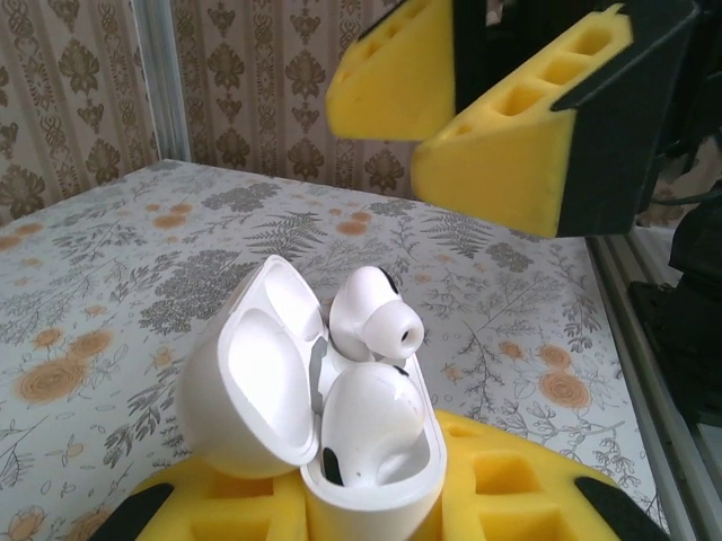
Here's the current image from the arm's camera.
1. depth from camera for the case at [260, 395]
0.059 m
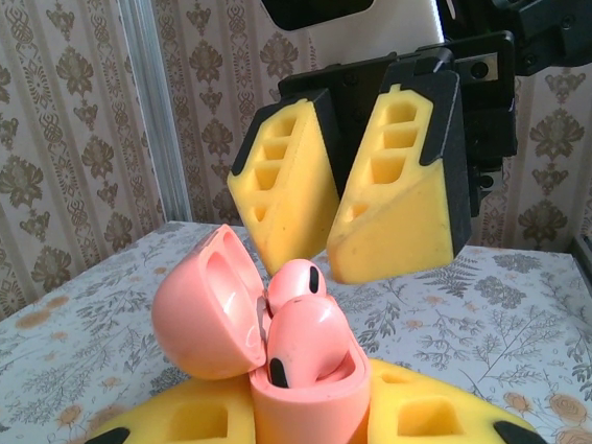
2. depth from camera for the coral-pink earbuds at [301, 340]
0.068 m
